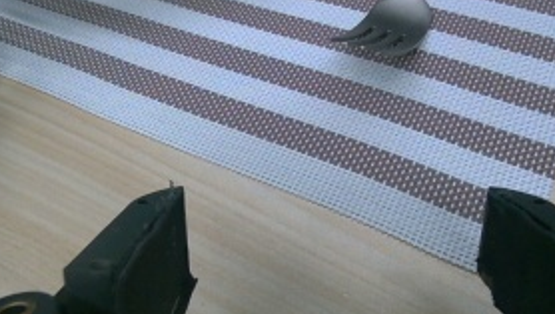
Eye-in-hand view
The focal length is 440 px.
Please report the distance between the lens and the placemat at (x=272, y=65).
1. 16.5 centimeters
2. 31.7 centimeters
1
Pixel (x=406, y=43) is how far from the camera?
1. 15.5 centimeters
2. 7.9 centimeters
1
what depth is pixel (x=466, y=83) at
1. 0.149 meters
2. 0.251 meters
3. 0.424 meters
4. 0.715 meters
1
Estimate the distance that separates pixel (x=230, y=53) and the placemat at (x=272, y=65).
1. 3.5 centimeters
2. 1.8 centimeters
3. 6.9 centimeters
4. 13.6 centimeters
2
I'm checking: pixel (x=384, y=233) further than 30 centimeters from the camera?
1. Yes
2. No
2
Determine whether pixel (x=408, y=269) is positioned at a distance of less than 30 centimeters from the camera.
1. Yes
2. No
1
